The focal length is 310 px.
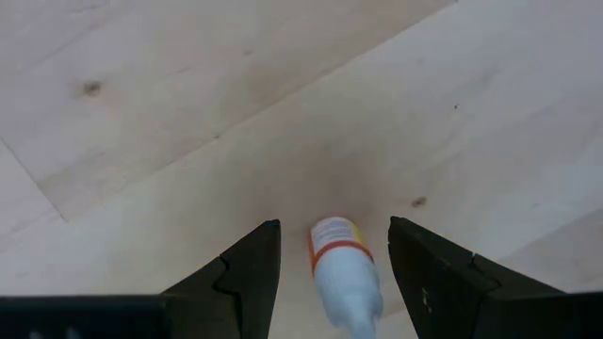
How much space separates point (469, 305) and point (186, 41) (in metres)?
0.103

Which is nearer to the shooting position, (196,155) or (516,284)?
(516,284)

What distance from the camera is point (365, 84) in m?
0.101

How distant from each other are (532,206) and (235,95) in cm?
11.6

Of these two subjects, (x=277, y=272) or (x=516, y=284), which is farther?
(x=277, y=272)

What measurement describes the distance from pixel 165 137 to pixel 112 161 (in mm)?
20

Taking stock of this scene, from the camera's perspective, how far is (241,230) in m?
0.108

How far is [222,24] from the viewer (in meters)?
0.094

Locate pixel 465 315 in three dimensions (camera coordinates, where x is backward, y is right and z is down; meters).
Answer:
(-0.062, 0.033, 0.030)

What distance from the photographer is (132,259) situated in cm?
10.8

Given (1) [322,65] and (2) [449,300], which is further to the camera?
(1) [322,65]

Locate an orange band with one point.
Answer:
[342, 243]

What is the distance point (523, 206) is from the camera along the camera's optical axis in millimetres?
114

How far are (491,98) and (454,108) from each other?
0.044ft

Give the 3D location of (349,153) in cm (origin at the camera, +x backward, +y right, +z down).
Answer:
(-10.5, 1.5, -0.6)

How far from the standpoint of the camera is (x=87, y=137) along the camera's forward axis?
3.87 inches

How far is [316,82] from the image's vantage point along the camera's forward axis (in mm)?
99

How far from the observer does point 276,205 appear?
0.107 meters
